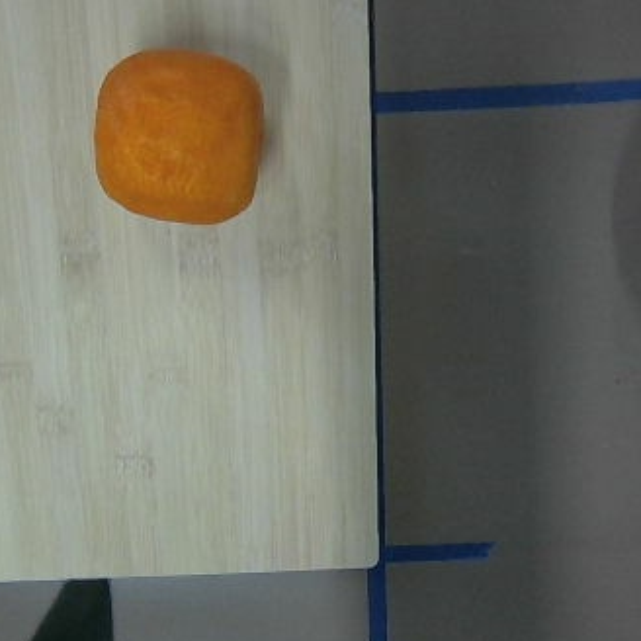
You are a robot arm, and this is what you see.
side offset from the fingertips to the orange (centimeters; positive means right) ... -6.5
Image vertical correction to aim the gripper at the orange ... up
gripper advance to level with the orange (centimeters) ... 20.7
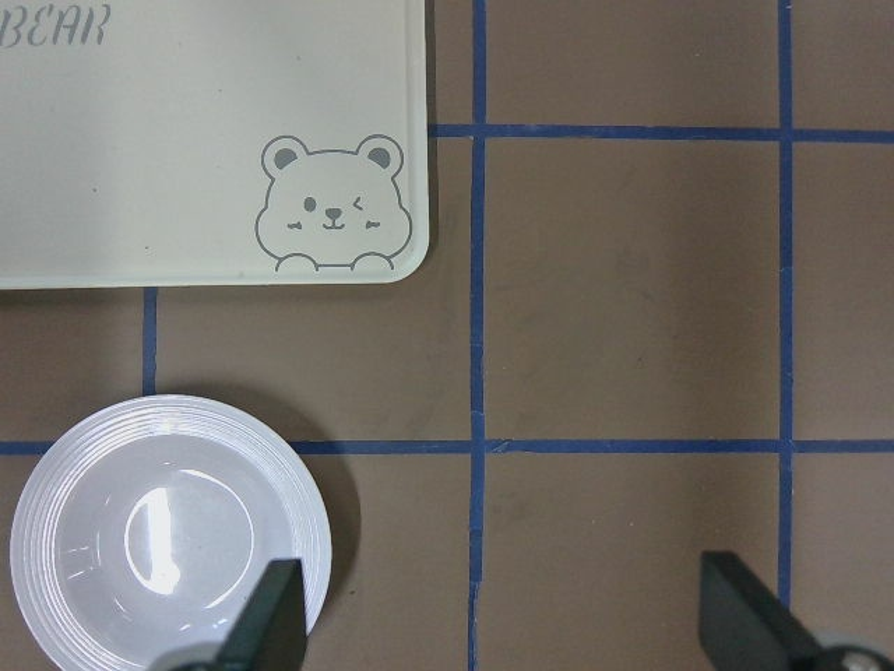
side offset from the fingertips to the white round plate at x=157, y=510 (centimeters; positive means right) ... -22.9
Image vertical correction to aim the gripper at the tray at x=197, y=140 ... up
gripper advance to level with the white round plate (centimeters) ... 30.9
